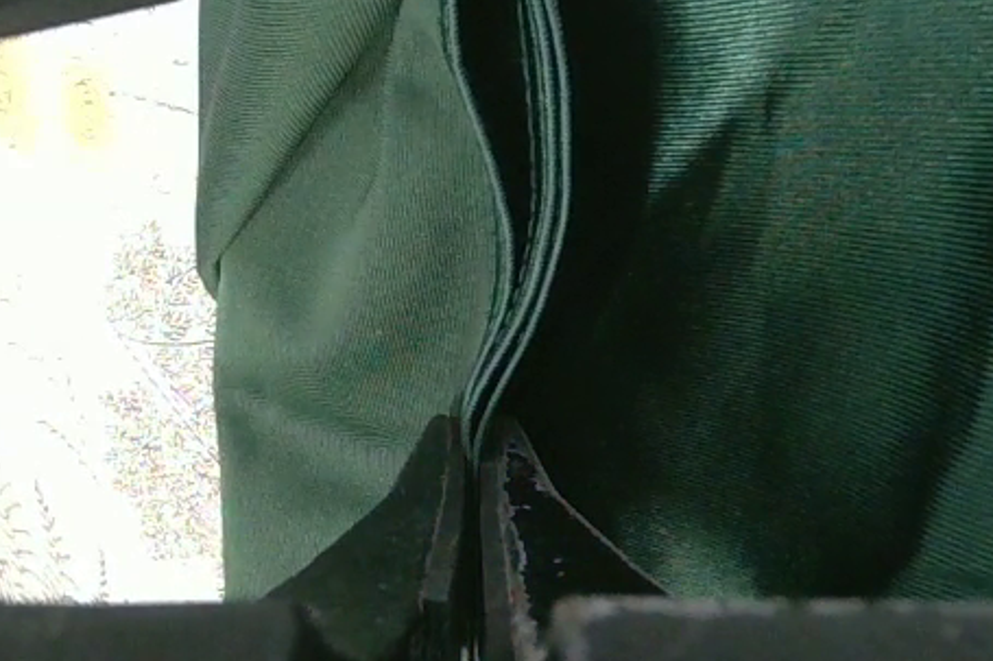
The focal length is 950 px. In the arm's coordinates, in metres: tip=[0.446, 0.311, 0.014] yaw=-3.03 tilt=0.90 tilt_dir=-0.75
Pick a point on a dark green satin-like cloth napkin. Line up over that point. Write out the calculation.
Dark green satin-like cloth napkin: pixel (808, 145)
Where the gripper would land: (489, 428)
Offset right in the picture ≈ 0.049 m
Offset up in the picture ≈ 0.046 m
Picture right, in the arm's axes = (cos(yaw), sin(yaw)) = (cos(-3.03), sin(-3.03)) = (-0.994, -0.111)
Picture up, in the arm's axes = (-sin(yaw), cos(yaw)) = (0.111, -0.994)
Move = offset right × picture right + offset up × picture up = 0.049 × (-0.994, -0.111) + 0.046 × (0.111, -0.994) = (-0.044, -0.051) m
Target = tip + move = (0.446, 0.311) + (-0.044, -0.051) = (0.402, 0.260) m
Length of the move = √((-0.044)² + (-0.051)²) = 0.067 m
Already lined up (within 0.02 m)? 0.067 ≥ 0.02, so no
